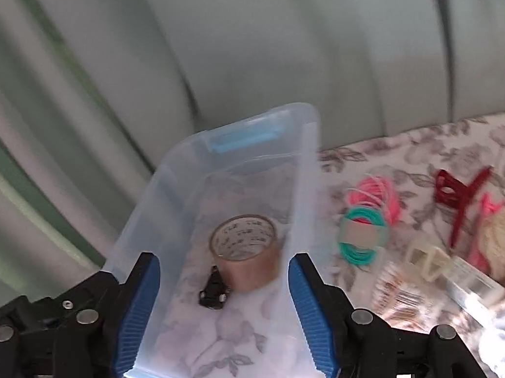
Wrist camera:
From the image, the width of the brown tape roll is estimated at 0.08 meters.
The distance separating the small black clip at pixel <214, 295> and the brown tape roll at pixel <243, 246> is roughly 0.08 meters.
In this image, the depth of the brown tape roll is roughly 0.36 meters.
